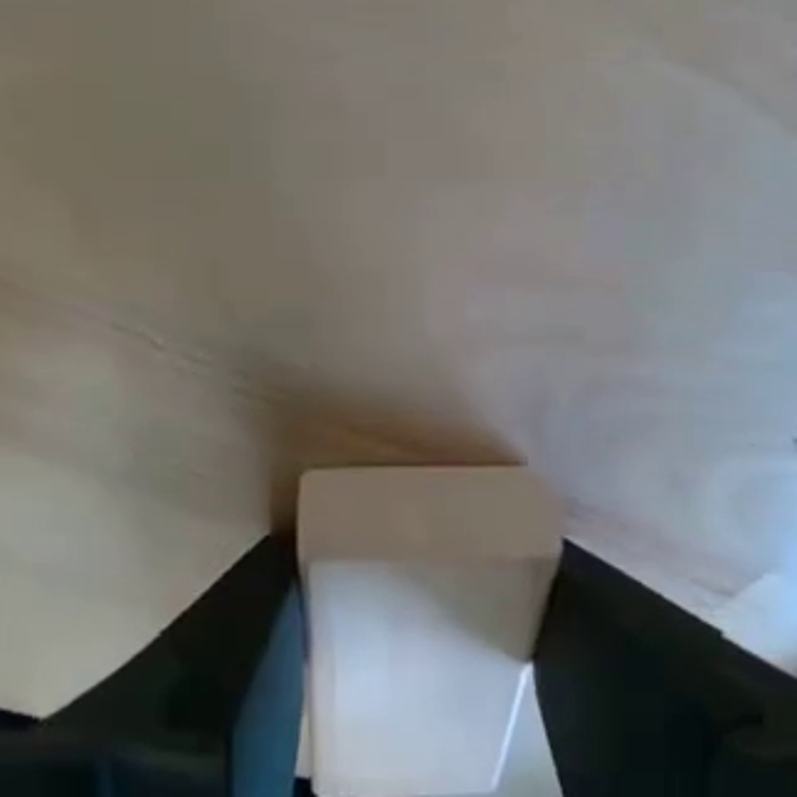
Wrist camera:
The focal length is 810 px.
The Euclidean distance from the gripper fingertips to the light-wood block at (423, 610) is 0.019 m.
